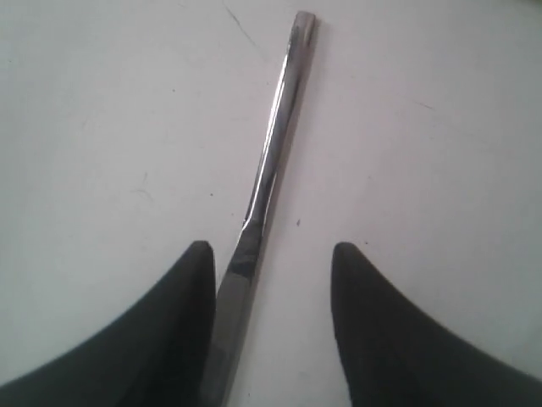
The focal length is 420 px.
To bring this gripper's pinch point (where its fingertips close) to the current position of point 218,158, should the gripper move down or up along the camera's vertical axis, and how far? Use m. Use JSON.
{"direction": "up", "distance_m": 0.046}

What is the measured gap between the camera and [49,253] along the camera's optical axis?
0.738ft

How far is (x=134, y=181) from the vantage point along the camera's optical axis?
0.222m

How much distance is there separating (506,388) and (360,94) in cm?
17.1

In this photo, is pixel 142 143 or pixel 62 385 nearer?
pixel 62 385

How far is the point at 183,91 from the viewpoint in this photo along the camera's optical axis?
0.225 meters

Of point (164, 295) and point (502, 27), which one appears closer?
point (164, 295)

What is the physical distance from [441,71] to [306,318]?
5.51 inches

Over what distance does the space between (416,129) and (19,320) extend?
0.227m

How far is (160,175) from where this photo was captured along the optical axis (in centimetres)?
22.1

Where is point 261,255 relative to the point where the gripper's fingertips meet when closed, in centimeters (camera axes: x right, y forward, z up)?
(-0.4, 8.8, -0.3)

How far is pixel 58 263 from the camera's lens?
0.223 meters

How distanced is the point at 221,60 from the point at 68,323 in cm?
16.0

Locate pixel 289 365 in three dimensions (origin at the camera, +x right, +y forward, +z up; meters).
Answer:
(0.009, 0.201, -0.087)

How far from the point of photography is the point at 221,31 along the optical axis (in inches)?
8.95

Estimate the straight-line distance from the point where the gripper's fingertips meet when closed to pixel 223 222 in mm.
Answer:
97

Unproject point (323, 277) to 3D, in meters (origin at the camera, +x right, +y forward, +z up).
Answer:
(0.026, 0.202, -0.045)

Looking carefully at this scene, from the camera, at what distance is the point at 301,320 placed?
0.666ft

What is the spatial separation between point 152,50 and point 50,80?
0.060 meters

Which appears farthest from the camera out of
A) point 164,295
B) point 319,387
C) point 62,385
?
point 319,387

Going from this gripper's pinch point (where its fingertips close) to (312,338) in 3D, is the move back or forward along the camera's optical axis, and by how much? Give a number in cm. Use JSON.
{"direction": "forward", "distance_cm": 8.1}

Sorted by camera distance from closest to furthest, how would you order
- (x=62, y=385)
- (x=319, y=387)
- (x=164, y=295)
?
(x=62, y=385) → (x=164, y=295) → (x=319, y=387)

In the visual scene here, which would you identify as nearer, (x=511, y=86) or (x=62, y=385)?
(x=62, y=385)

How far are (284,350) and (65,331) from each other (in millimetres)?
114

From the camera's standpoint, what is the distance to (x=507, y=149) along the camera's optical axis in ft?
0.665

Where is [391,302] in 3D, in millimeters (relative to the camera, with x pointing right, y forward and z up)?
(27, 94, -26)

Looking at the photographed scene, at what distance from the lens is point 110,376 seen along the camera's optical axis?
70 millimetres
